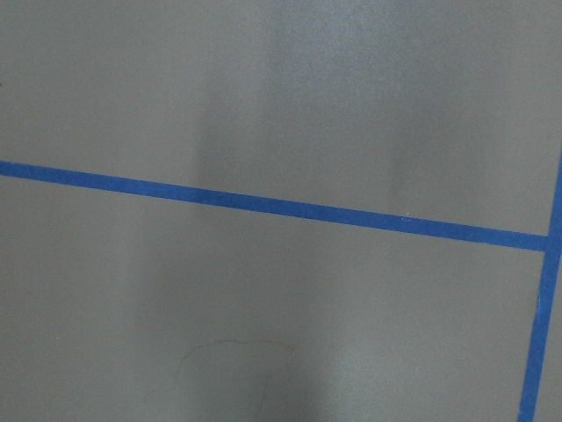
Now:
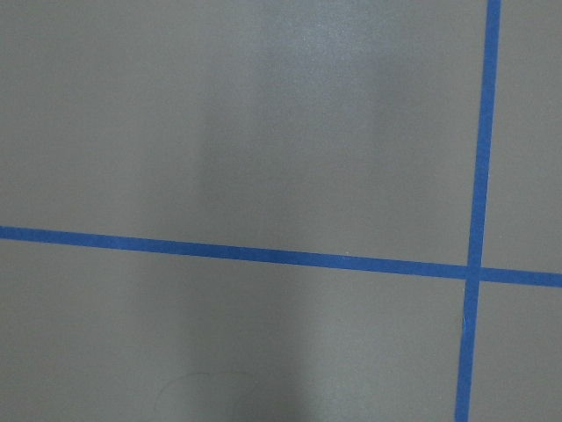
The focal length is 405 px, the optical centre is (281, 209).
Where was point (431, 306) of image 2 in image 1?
[502, 280]
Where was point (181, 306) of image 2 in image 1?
[212, 265]
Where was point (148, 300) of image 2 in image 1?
[175, 256]
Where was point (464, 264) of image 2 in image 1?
[545, 234]
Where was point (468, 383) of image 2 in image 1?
[538, 370]
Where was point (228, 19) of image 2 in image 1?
out of view
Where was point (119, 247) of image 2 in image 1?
[144, 194]
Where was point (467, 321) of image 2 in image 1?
[543, 299]
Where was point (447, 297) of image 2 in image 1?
[521, 271]
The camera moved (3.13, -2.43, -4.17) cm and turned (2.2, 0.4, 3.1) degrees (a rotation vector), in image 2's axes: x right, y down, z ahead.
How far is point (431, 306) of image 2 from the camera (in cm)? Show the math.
Match in image 1: (502, 280)
Lens distortion: small
Corrected for the turn = (502, 280) rotated by (-2.2, -0.4, -3.1) degrees = (504, 284)
Shift in x = 504 − 431 = 73 px
Pixels from centre = 504 − 281 = 223 px
Depth = (focal length × move right − pixels from centre × move ahead) ÷ shift = (405 × 3.13 − 223 × (-4.17)) ÷ 73 = (1267.65 − (-929.91)) ÷ 73 = 2197.56 ÷ 73 = 30.1 cm
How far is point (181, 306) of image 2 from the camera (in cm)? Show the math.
Match in image 1: (212, 265)
Lens distortion: small
Corrected for the turn = (212, 265) rotated by (-2.2, -0.4, -3.1) degrees = (212, 285)
Shift in x = 212 − 181 = 31 px
Pixels from centre = 212 − 281 = -69 px
Depth = (focal length × move right − pixels from centre × move ahead) ÷ shift = (405 × 3.13 − (-69) × (-4.17)) ÷ 31 = (1267.65 − 287.73) ÷ 31 = 979.92 ÷ 31 = 31.6 cm
